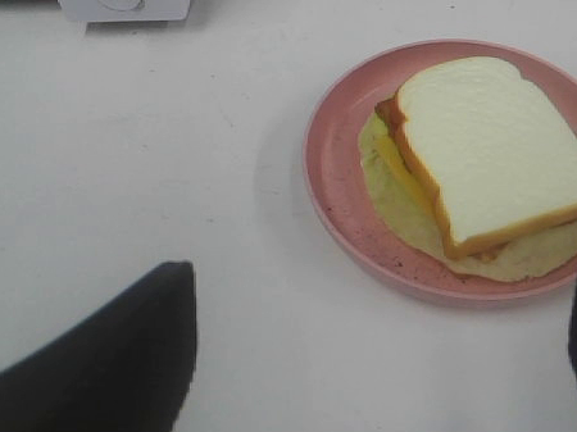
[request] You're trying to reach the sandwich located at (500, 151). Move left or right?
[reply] My answer: right.
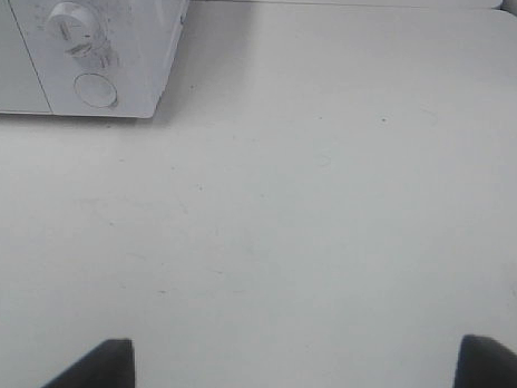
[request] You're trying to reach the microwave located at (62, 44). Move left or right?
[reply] My answer: left.
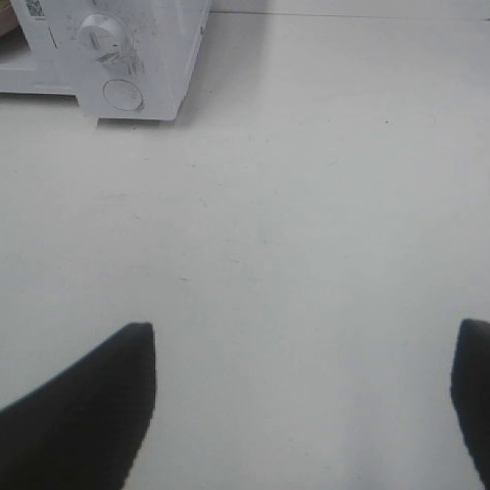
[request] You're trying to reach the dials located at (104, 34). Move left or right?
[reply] My answer: left.
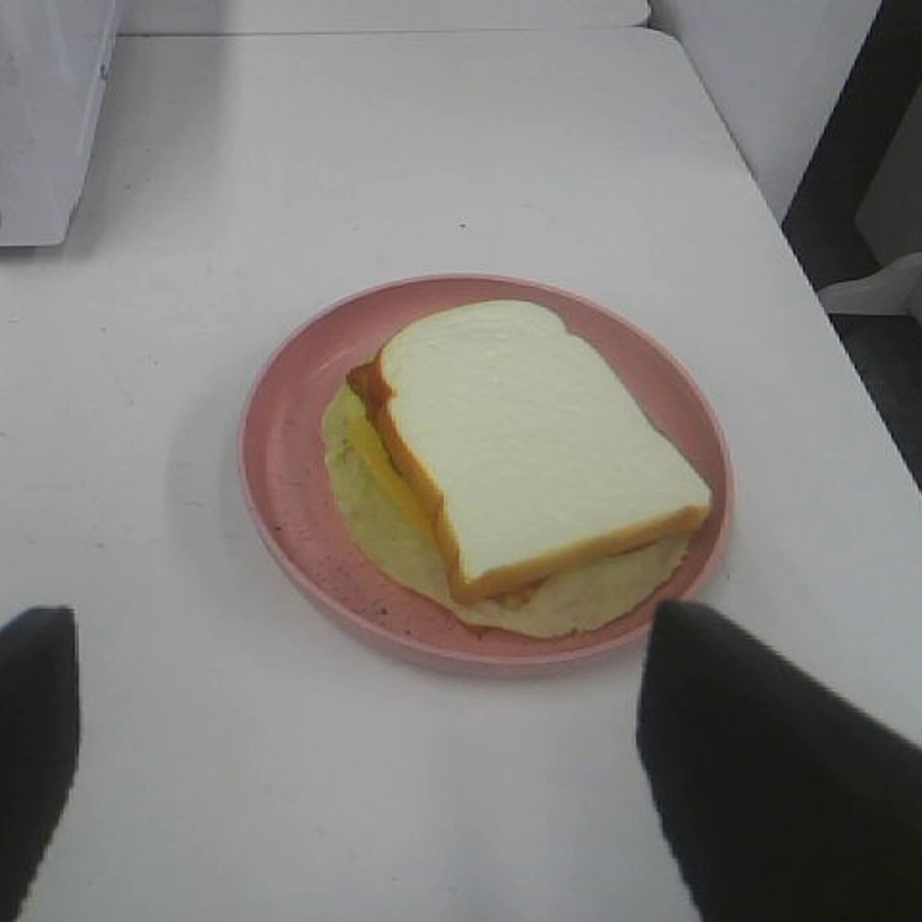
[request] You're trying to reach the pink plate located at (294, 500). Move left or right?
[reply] My answer: left.
